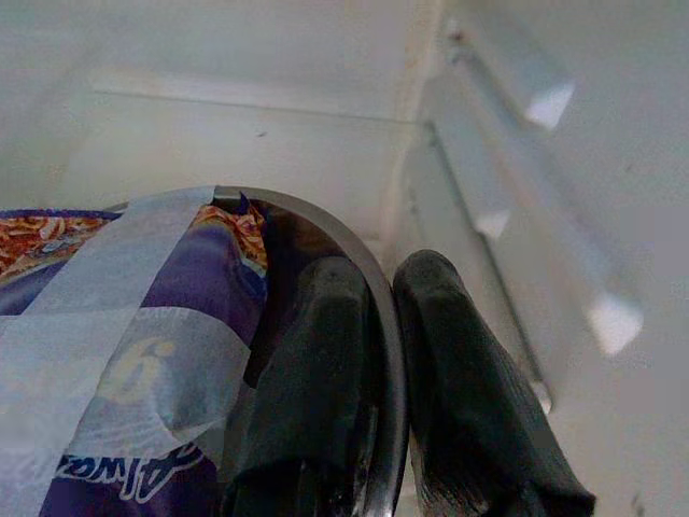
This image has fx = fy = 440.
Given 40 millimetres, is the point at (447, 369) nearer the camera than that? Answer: no
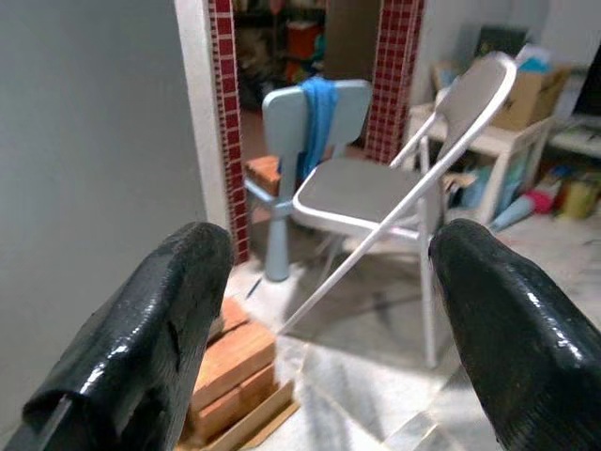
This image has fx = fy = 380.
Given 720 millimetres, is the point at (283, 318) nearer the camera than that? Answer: no
